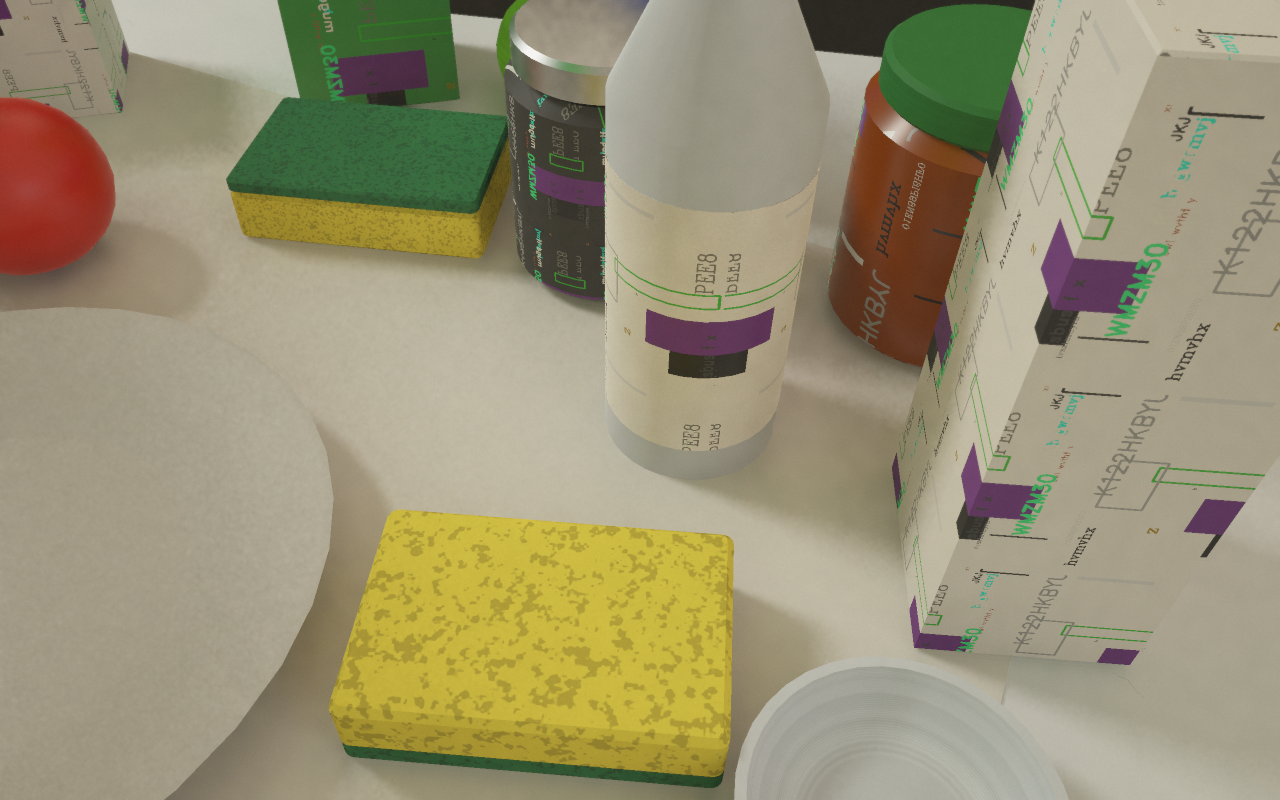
the sponge at 374,177 camera depth: 42.2 cm
the spot at pixel 346,49 observed depth: 48.9 cm
the sponge at 374,177–the spot at pixel 1265,747 distance: 36.6 cm
depth to the spot at pixel 1121,509: 25.6 cm
distance the spot at pixel 1121,509 to the spot at pixel 346,49: 39.8 cm
the spot at pixel 751,183 depth from viewpoint: 26.8 cm
